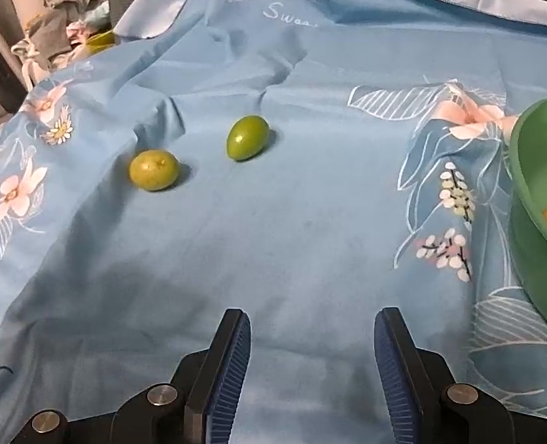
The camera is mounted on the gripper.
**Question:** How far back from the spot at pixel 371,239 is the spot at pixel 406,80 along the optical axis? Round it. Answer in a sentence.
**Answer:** How much farther the spot at pixel 406,80 is than the spot at pixel 371,239 from the camera: 13 cm.

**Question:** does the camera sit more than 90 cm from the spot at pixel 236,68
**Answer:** no

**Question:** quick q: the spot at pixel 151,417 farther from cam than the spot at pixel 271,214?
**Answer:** no

